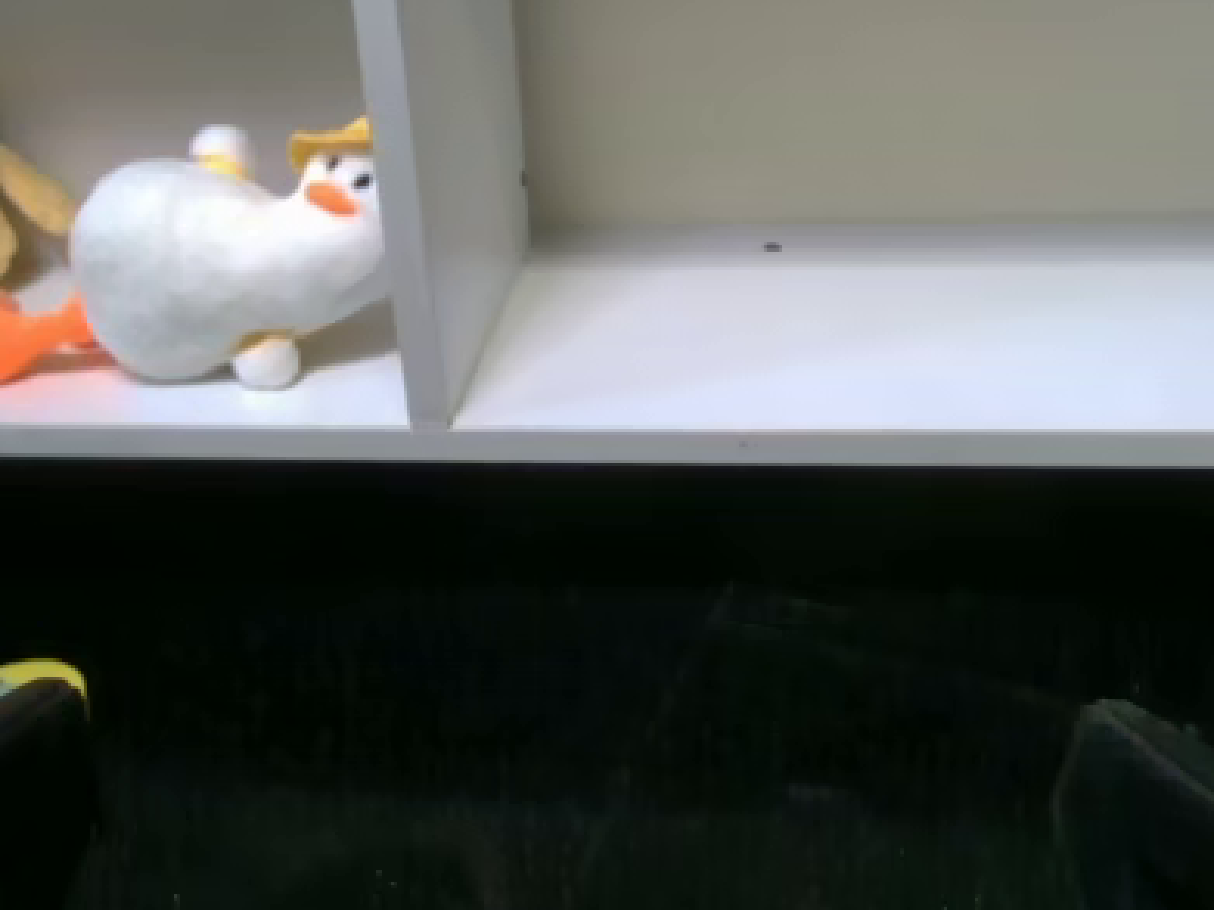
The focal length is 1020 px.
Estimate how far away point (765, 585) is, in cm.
37.6
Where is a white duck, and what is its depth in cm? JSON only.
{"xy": [221, 271], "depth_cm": 33.3}
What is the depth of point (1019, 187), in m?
0.437
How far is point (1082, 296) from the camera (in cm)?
38.0
